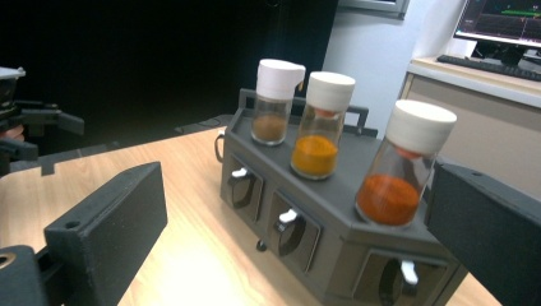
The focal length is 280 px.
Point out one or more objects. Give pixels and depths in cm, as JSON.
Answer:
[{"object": "wooden tabletop", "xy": [193, 255], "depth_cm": 43.7}, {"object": "dark grey rack", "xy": [332, 211], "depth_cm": 31.9}, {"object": "monitor", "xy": [504, 19], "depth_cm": 140.8}]

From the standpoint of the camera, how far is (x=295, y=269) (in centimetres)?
39.6

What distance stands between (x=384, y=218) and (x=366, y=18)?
1.68m

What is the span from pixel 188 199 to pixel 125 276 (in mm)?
503

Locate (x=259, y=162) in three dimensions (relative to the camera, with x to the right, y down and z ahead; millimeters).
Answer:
(-15, 13, 405)

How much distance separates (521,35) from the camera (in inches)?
54.37

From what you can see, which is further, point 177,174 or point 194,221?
point 177,174

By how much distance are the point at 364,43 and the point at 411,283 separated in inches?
67.39

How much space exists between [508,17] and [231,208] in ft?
5.67

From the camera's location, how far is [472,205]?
7.7cm

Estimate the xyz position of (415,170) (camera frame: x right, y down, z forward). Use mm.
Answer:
(148, 17, 283)

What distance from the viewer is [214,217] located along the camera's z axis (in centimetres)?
52.1

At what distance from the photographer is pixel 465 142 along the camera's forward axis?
144.2 cm

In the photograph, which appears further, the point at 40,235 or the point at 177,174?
the point at 177,174

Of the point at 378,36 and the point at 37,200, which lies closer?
the point at 37,200

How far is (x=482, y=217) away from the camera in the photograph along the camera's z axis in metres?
0.07

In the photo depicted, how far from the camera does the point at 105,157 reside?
65.8cm

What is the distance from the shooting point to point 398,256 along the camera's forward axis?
0.31 metres
